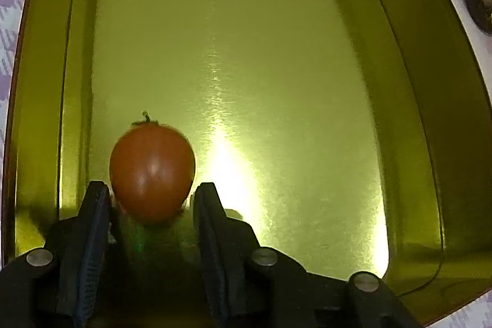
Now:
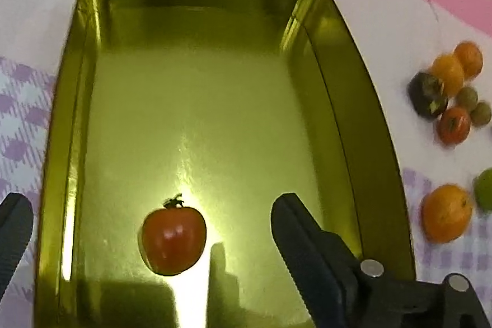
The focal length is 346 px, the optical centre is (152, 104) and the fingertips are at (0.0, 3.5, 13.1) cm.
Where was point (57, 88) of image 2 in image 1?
out of view
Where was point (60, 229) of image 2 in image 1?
[52, 174]
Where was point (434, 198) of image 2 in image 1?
out of view
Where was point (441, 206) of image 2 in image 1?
out of view
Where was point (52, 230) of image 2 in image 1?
[37, 176]
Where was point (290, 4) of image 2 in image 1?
out of view
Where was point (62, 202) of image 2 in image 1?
[56, 142]
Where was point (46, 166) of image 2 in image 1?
[16, 96]
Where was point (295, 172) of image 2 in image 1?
[348, 94]
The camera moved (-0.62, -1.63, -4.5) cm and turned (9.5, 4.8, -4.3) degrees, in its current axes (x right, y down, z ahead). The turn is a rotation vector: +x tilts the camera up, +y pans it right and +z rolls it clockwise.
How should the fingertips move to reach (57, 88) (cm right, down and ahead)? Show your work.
Match in image 1: out of view, so can't triangulate
Depth by eye: about 16.4 cm
Right of the camera = (x - centre x) * depth / focal length = (57 - 152) * 16.4 / 346 = -4.5 cm
Down from the camera = (y - centre y) * depth / focal length = (88 - 104) * 16.4 / 346 = -0.8 cm
Offset = (right, down, depth) - fingertips = (-4.5, -0.8, 16.4) - (0.0, 3.5, 13.1) = (-4.5, -4.3, 3.3) cm
Would the fingertips close on that exact spot? no
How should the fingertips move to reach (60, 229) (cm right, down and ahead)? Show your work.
Match in image 1: (52, 174)
Lens distortion: large, but it has little effect on this depth
Corrected for the turn = (52, 174) rotated by (-9.5, -4.8, 4.3) degrees = (6, 230)
Disparity in x = 6 - 60 = -54 px
Pixels from centre = 6 - 152 = -146 px
Depth = (focal length * move right - pixels from centre * move ahead) / disparity = (346 * (-0.62) - (-146) * (-4.5)) / (-54) = (-214.52 - 657) / (-54) = -871.52 / (-54) = 16.1 cm
Right of the camera: about -4.6 cm
Down from the camera: about 6.2 cm
Offset = (right, down, depth) - fingertips = (-4.6, 6.2, 16.1) - (0.0, 3.5, 13.1) = (-4.6, 2.7, 3.0) cm
Would the fingertips close on that exact spot? no
